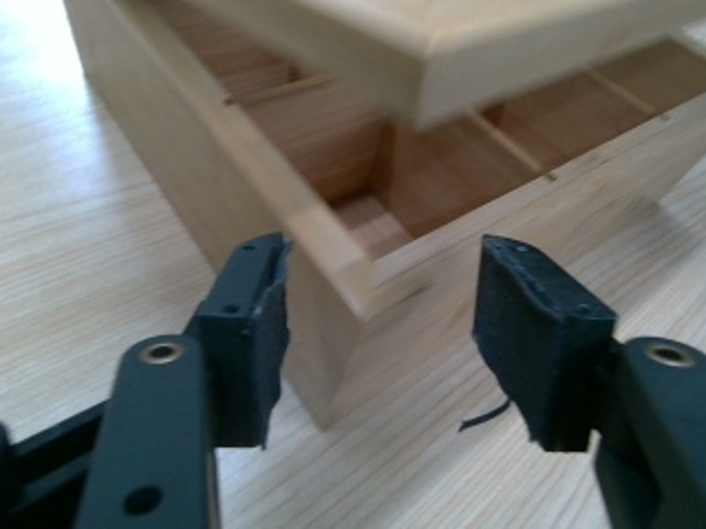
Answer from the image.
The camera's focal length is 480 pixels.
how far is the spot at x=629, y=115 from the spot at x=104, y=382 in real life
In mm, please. I'd say 228 mm.
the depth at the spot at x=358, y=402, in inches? I'd say 6.4 in.
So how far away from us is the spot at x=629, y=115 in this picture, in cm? It's about 20.2 cm away.
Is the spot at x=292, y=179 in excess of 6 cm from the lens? Yep.
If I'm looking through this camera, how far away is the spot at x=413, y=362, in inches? The spot at x=413, y=362 sits about 6.8 in away.
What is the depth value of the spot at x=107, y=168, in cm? I'd estimate 21.5 cm.
